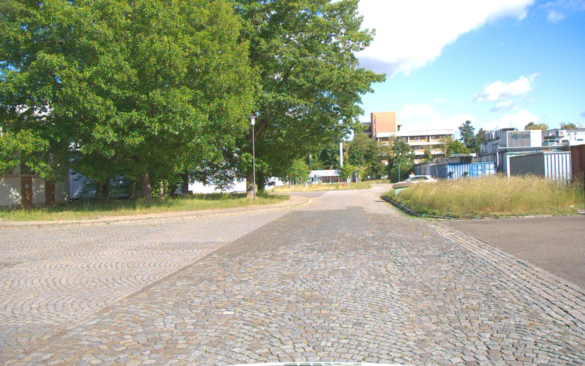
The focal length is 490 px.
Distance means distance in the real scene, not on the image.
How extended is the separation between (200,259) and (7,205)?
2104 centimetres

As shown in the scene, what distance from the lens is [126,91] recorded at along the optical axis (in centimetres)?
2071

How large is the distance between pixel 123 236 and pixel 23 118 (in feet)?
39.0

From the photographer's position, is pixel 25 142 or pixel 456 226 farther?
pixel 25 142

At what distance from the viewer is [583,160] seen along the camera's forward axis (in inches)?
901

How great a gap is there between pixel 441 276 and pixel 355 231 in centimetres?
677

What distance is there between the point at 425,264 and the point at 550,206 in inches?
459

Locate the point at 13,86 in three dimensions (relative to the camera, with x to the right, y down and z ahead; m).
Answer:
(-11.67, -3.65, 20.22)

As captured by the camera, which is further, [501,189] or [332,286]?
[501,189]

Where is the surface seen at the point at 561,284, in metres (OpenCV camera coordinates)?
(3.71, 1.39, 6.91)

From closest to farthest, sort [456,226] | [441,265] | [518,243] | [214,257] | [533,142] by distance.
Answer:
[441,265] < [214,257] < [518,243] < [456,226] < [533,142]

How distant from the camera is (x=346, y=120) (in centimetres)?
3531

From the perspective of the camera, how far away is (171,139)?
72.6 ft

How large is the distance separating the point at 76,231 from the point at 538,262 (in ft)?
51.9

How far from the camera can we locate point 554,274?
7526 millimetres

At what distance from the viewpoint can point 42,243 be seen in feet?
45.5

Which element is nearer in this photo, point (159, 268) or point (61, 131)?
point (159, 268)

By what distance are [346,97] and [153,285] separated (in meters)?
33.0

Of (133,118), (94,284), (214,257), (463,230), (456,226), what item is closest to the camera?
(94,284)

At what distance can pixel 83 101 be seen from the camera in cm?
2004

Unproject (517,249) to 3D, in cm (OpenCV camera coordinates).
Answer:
(452, 134, 1009)

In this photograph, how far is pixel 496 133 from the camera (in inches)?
2195

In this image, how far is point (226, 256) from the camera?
10161 millimetres
